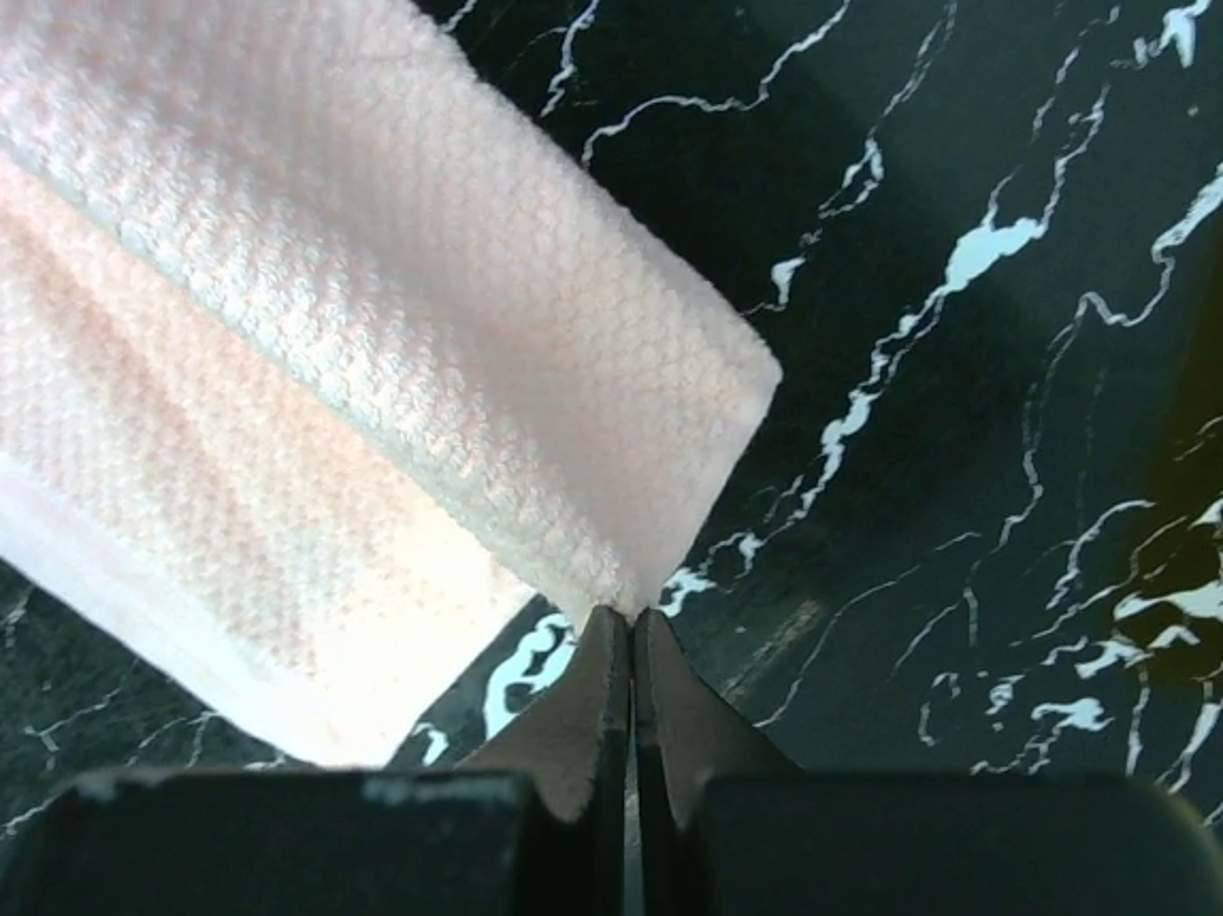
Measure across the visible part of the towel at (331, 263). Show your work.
Real size: about 16.9 cm
Edge pixels: (80, 613), (469, 72)
Size in pixels = sqrt((469 - 80)^2 + (613 - 72)^2) = 666 px
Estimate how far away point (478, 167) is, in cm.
18.4
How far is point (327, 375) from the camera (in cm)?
15.2
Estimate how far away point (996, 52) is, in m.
0.205
